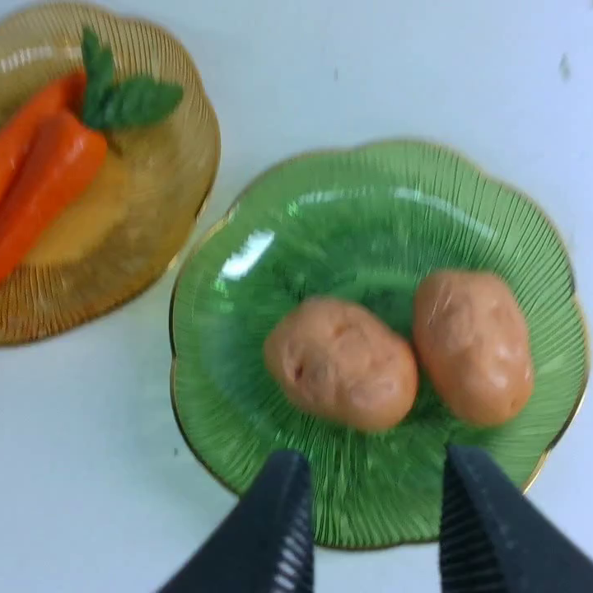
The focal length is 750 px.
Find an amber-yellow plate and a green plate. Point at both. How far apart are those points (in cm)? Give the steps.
Amber-yellow plate: pixel (100, 256), depth ≈ 48.5 cm
Green plate: pixel (353, 219), depth ≈ 46.5 cm
Offset across the image ≈ 16.5 cm
Depth offset = 48.5 - 46.5 = 2.0 cm
Total distance = √(offset across the image² + depth offset²) = √(16.5² + 2.0²) = 16.6 cm
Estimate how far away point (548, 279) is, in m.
0.43
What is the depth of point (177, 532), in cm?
43.6
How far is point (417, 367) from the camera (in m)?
0.43
